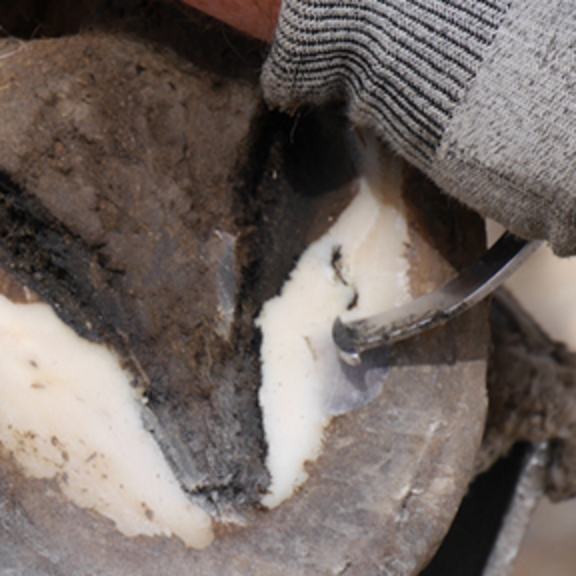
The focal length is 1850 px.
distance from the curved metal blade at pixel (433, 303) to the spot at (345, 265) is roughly 2.1 centimetres
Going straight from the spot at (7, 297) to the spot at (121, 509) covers 4.5 centimetres.
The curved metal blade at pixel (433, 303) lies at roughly 35.3 centimetres from the camera.
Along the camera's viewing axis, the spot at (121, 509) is 33.9 centimetres out.
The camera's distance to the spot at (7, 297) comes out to 34.7 centimetres.
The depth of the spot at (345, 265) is 36.6 centimetres.
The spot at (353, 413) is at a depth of 35.7 centimetres.
